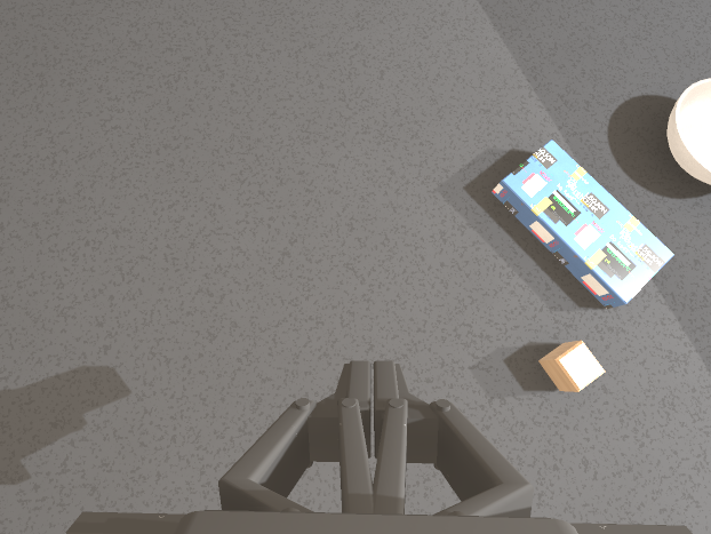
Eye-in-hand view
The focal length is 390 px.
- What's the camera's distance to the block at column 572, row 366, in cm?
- 26.1 centimetres
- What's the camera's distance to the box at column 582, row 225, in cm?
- 29.4 centimetres
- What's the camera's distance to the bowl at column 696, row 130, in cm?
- 34.6 centimetres
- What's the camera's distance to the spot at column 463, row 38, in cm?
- 36.3 centimetres
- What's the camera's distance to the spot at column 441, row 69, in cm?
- 35.2 centimetres
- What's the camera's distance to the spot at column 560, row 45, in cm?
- 36.8 centimetres
